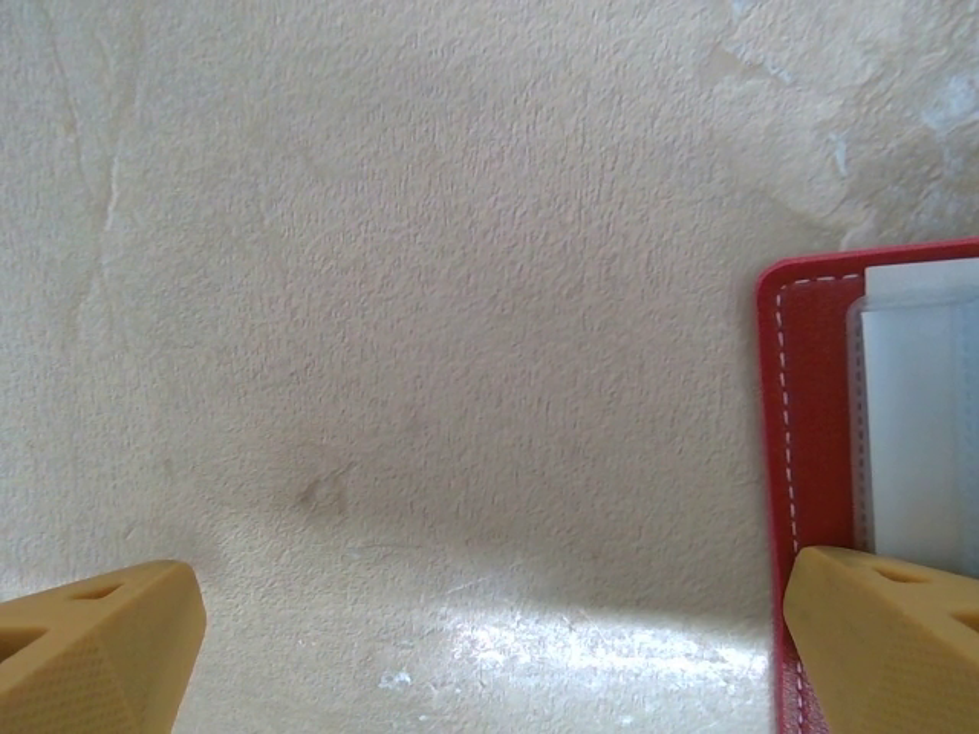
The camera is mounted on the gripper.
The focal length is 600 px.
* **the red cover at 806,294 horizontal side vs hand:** right
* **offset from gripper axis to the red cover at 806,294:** 47 mm right, 43 mm up
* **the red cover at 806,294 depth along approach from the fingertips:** 14 mm
